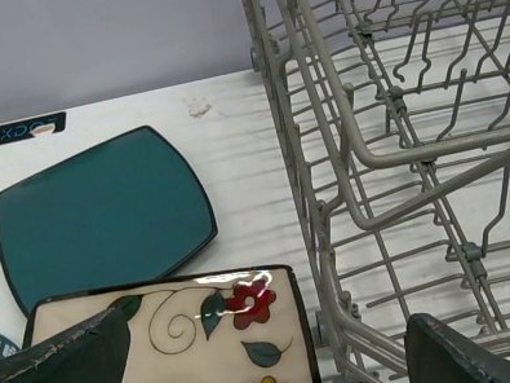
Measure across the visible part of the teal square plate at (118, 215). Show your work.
True span ~ 18.6 cm
Edges: (2, 267), (198, 180)
Apparent span = sqrt((198 - 2)**2 + (267 - 180)**2) = 214 px
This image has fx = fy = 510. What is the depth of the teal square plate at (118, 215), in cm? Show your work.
Depth = focal length * true span / apparent span = 510 * 18.6 / 214 = 44.3 cm
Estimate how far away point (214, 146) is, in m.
0.518
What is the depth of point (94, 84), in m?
0.567
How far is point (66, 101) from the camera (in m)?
0.576
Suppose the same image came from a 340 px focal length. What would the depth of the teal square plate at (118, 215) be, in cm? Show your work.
Depth = focal length * true span / apparent span = 340 * 18.6 / 214 = 29.6 cm
